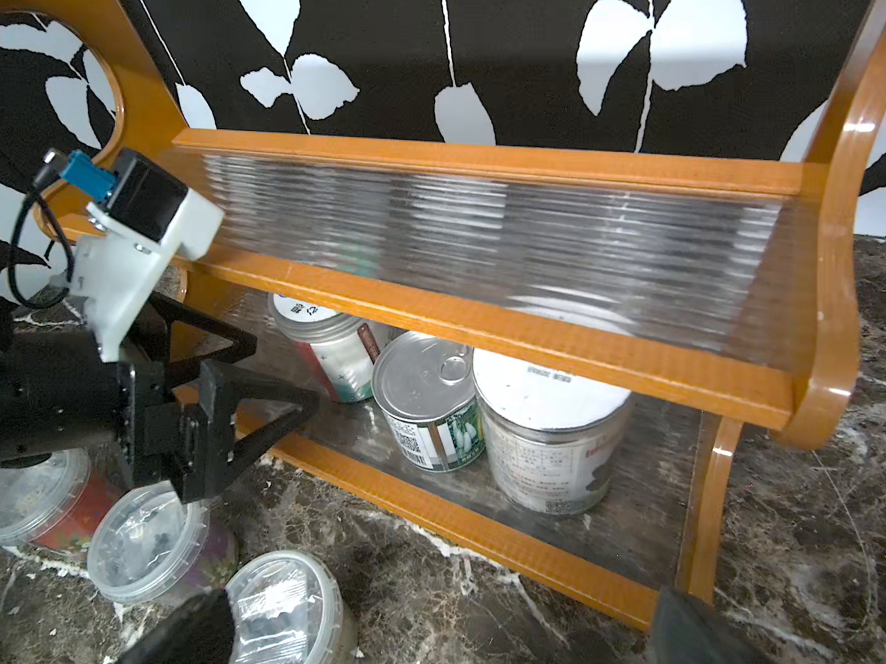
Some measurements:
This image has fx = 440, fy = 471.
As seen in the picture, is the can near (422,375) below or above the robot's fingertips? The can near (422,375) appears above the robot's fingertips in the picture.
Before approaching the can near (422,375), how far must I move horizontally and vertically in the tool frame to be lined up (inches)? Shift 0.4 inches left and 1.9 inches down.
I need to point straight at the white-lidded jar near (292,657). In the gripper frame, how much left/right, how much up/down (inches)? Go 2.9 inches left and 5.3 inches down.
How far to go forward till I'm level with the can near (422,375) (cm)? 18.9 centimetres in the pointing direction.
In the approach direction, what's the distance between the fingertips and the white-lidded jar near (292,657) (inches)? I'd say 2.8 inches.
